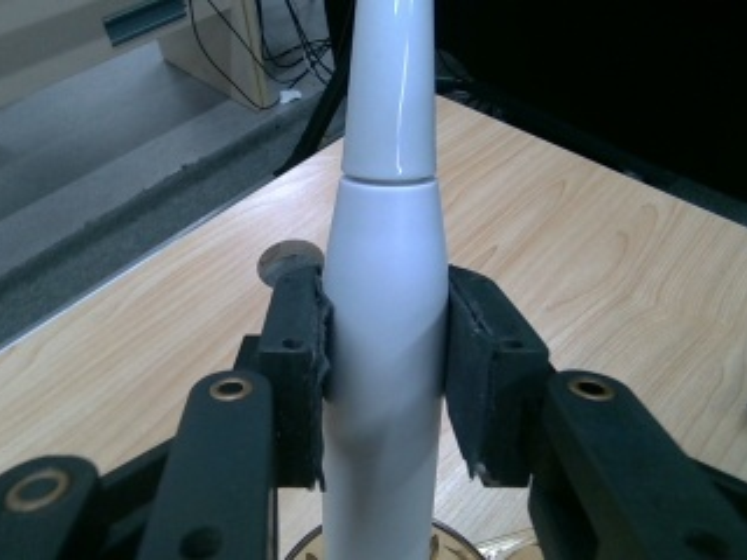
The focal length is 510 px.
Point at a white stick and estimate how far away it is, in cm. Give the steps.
Pixel: (386, 255)
Edges: (325, 279), (447, 279)
Size in pixels = 447 - 325 = 122 px
Real size ≈ 2.2 cm
Depth = focal length · real size / size in pixels = 510 · 2.2 / 122 = 9.2 cm
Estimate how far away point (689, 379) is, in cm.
29.2
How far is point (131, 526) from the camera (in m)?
0.064
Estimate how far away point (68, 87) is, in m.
1.777
